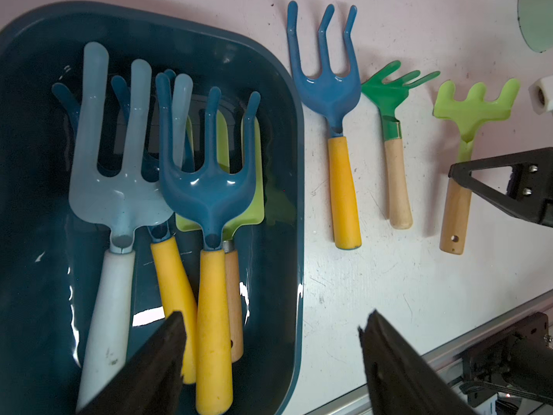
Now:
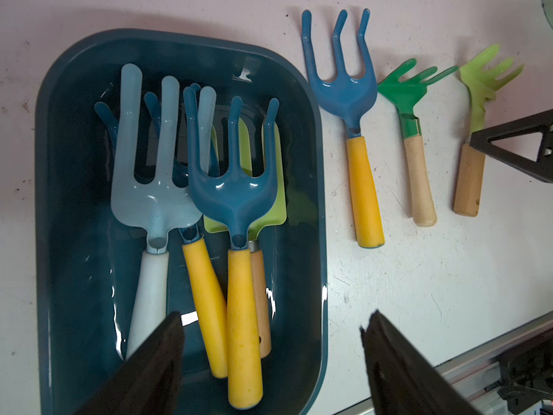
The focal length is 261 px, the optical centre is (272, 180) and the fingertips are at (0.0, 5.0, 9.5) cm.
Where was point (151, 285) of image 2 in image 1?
[114, 287]
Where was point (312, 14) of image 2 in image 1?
[298, 6]
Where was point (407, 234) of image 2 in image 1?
[384, 236]
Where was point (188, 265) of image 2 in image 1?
[156, 266]
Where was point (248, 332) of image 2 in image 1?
[219, 337]
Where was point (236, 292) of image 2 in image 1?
[208, 295]
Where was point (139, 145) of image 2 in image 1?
[104, 134]
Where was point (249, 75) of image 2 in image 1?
[229, 65]
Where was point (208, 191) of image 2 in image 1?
[181, 187]
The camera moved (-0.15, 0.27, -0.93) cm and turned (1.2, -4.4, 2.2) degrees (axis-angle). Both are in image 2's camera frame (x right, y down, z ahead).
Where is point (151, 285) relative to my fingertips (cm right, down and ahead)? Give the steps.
In image 1: (114, 287)
Lens distortion: small
With the camera's turn undone = (114, 287) rotated by (-1.2, 4.4, -2.2) degrees = (143, 294)
Shift in y = 294 − 285 = 9 px, too small to triangulate
Estimated depth ≈ 18.6 cm
Right of the camera ≈ -8.6 cm
Down from the camera ≈ 7.0 cm
From the fingertips = (right, down, depth) − fingertips = (-8.6, 7.0, 18.6) − (0.0, 5.0, 9.5) = (-8.6, 2.0, 9.1) cm
If I closed now, would that point be between the fingertips? no
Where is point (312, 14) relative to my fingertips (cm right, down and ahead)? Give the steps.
In image 1: (298, 6)
Lens distortion: small
With the camera's turn undone = (298, 6) rotated by (-1.2, 4.4, -2.2) degrees = (311, 11)
Shift in y = 11 − 14 = -3 px, too small to triangulate
Estimated depth ≈ 23.7 cm
Right of the camera ≈ 3.6 cm
Down from the camera ≈ -14.1 cm
From the fingertips = (right, down, depth) − fingertips = (3.6, -14.1, 23.7) − (0.0, 5.0, 9.5) = (3.6, -19.1, 14.2) cm
If I closed now, would that point be between the fingertips? no
